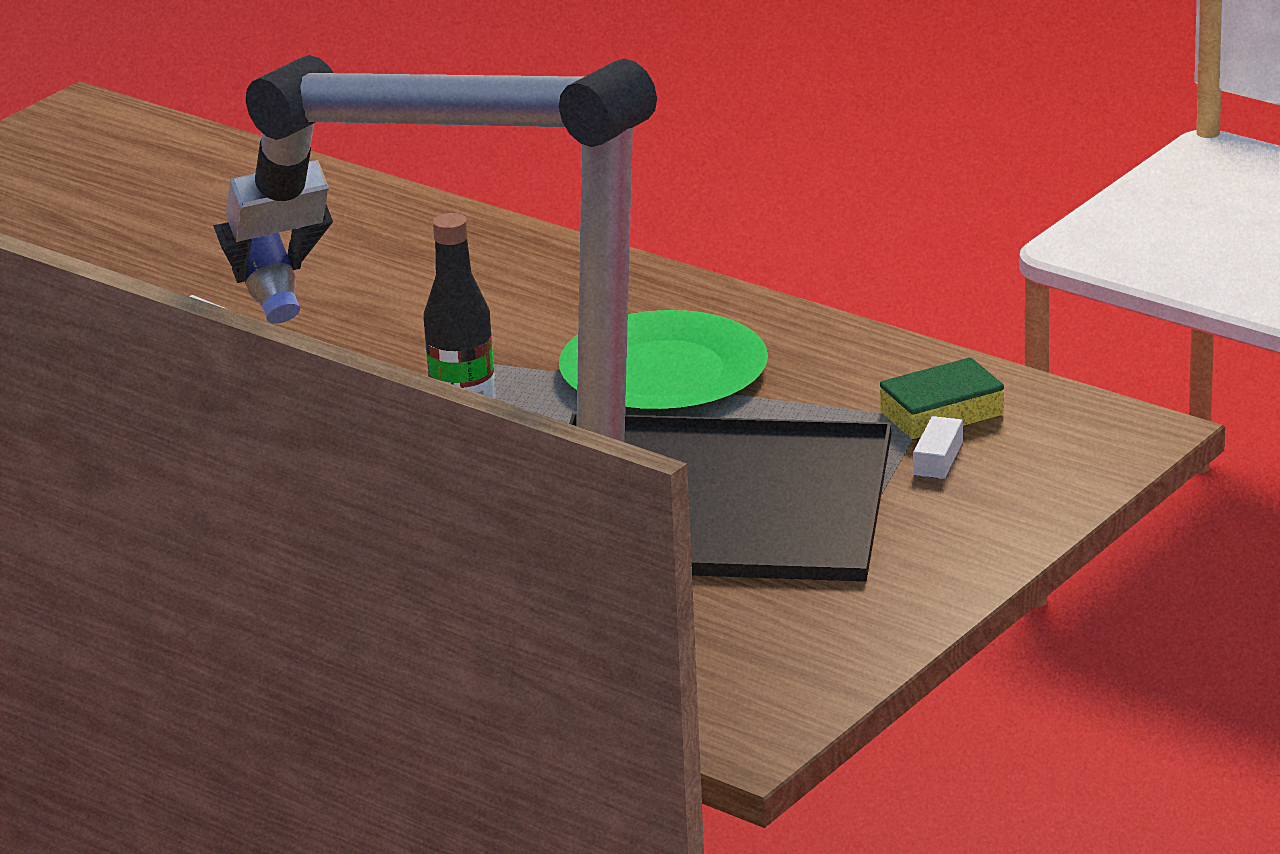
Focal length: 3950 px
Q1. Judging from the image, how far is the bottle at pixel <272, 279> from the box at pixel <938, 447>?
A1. Around 0.62 m.

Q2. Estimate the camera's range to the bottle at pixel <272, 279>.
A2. Around 3.38 m.

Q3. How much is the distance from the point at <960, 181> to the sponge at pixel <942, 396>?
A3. Around 2.12 m.

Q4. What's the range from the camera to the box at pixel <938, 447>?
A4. Around 3.54 m.

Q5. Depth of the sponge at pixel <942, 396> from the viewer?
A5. Around 3.60 m.

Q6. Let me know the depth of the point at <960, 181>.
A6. Around 5.69 m.

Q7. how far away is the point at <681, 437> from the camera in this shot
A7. Around 3.62 m.

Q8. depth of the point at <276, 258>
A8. Around 3.39 m.

